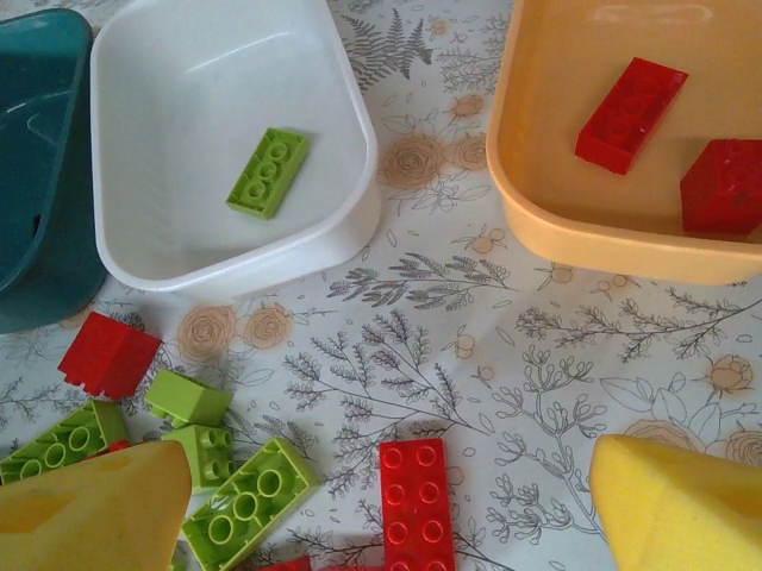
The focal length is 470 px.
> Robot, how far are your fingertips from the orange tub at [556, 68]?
30.2 centimetres
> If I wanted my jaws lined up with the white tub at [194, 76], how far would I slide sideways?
15.3 centimetres to the left
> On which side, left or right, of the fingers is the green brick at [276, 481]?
left
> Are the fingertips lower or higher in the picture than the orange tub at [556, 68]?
lower
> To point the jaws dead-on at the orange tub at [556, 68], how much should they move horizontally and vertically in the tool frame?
11.6 centimetres to the right; 7.3 centimetres up
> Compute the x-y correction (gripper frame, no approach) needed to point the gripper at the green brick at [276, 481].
5.6 centimetres to the left; 12.1 centimetres down
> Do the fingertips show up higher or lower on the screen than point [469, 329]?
lower
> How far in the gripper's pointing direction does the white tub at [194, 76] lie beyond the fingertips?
34.3 centimetres
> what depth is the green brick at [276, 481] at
23.8 centimetres
